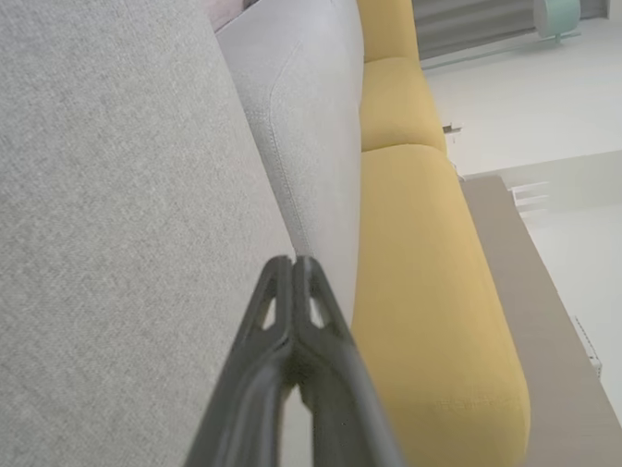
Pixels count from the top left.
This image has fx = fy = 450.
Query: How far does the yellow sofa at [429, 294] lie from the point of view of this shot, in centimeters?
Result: 106.5
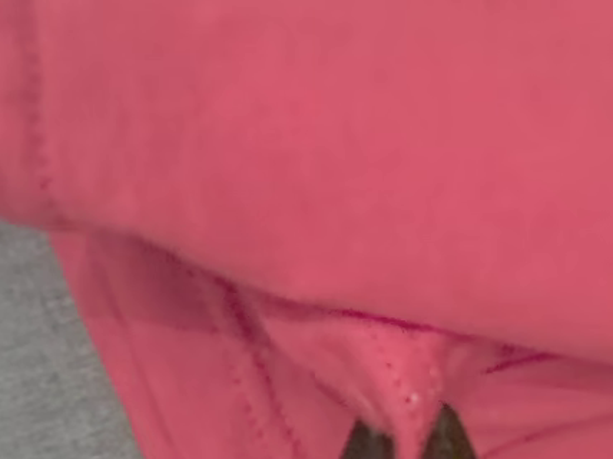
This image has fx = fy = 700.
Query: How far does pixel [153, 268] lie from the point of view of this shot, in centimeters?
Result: 11.3
